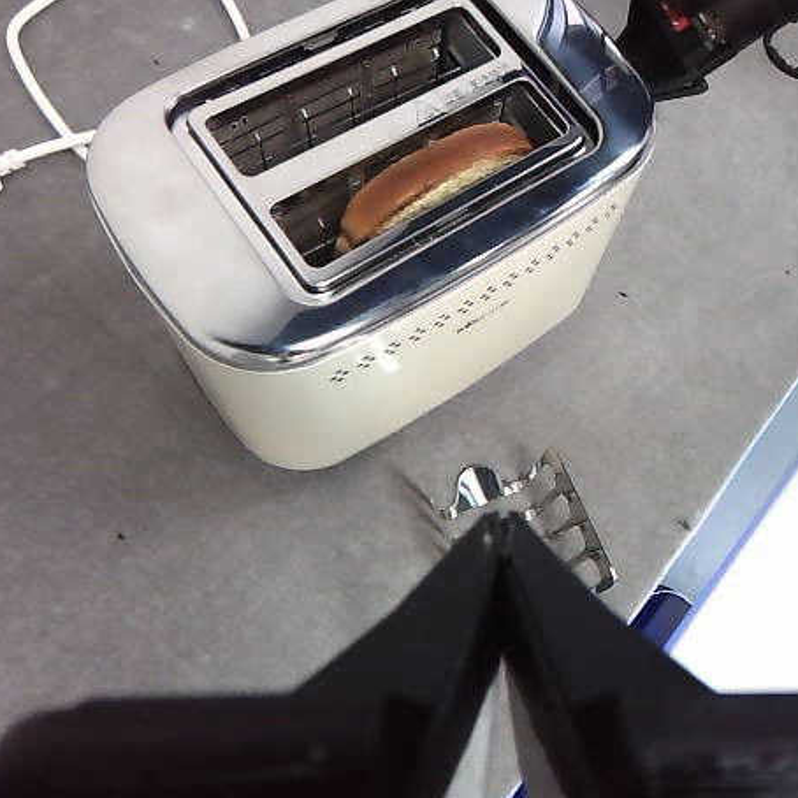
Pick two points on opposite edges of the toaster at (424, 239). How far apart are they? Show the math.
True span ~ 21.8 cm
Opposite edges: (289, 22), (502, 363)
Span in pixels = sqrt((502 - 289)**2 + (363 - 22)**2) = 402 px
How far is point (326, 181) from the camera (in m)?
0.350
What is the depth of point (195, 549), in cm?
45.2
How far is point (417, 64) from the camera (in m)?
0.413
